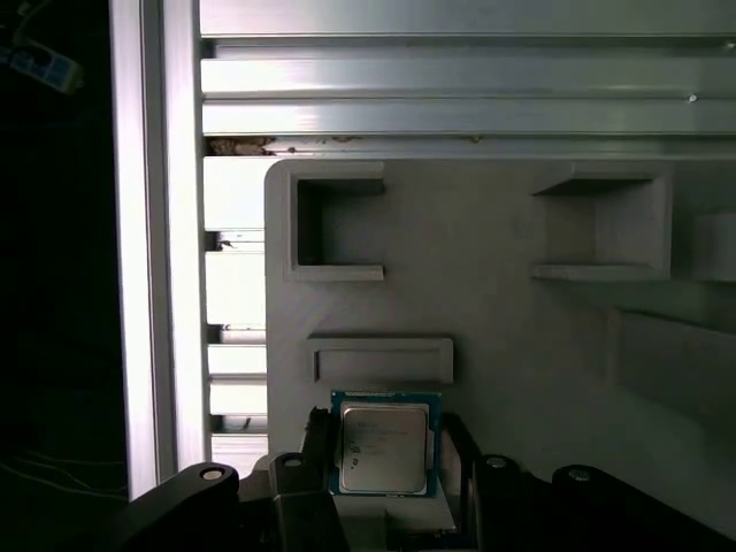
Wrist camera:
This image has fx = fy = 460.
What distance is there between the cpu at (x=385, y=446) and point (x=225, y=188)? Reply in plain English.
Answer:
The vector from the cpu at (x=385, y=446) to point (x=225, y=188) has a length of 12.2 cm.
What is the depth value of the cpu at (x=385, y=446)? Reply in plain English.
Answer:
The z-distance from the camera to the cpu at (x=385, y=446) is 15.4 cm.
Tell me the distance from the viewpoint to the grey holder plate at (x=495, y=299). Reply in plain English.
Answer:
Measured from the camera, the grey holder plate at (x=495, y=299) is 18.7 cm away.
What's the distance from my viewpoint to point (x=267, y=116)? Reply in plain English.
Answer:
From where the picture was taken, point (x=267, y=116) is about 19.1 cm away.
hey which is further back, point (x=98, y=306) or point (x=225, y=188)
Reply in plain English.
Answer:
Of point (x=98, y=306) and point (x=225, y=188), the camera is farther from point (x=98, y=306).
